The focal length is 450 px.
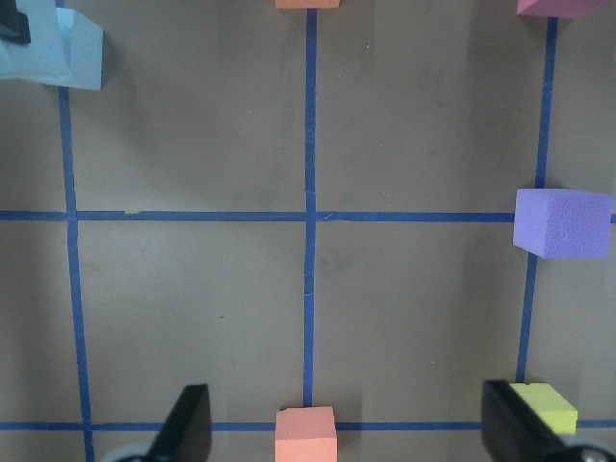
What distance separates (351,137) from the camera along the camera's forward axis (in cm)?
44.4

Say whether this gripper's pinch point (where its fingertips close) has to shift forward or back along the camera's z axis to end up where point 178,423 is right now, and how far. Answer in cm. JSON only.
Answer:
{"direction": "back", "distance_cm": 4.0}

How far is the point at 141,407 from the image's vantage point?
1.596ft

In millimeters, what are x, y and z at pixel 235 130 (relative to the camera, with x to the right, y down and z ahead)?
(-73, -101, 442)

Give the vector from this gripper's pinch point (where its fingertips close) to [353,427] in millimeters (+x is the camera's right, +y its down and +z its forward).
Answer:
(37, 158, 334)

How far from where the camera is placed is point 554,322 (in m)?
0.480

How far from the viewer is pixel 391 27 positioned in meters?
0.429

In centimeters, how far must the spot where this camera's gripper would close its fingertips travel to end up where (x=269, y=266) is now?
30.9

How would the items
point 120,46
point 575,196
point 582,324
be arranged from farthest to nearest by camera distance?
point 582,324 > point 120,46 > point 575,196

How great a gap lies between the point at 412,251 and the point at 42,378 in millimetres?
417

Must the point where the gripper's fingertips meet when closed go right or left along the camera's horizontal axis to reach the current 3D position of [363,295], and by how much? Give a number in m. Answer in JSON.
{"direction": "right", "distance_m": 0.045}

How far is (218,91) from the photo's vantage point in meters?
0.436

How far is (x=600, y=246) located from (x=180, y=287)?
0.405m

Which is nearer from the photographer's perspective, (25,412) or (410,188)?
(410,188)

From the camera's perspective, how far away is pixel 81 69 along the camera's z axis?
39.3 centimetres

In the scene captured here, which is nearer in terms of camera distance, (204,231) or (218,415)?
(204,231)

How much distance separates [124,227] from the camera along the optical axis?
1.495 feet

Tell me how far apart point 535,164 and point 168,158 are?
0.369m

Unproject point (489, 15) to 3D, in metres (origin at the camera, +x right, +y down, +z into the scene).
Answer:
(0.173, -0.209, 0.428)

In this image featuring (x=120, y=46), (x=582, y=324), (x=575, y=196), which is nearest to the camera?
(x=575, y=196)

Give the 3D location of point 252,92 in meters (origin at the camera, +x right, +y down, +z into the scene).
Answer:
(-0.055, -0.136, 0.436)

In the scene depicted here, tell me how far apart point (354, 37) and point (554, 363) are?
405mm

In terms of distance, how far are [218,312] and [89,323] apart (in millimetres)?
137

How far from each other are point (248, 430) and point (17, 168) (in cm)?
36.4

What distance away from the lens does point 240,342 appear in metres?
0.477

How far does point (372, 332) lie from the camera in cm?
47.8
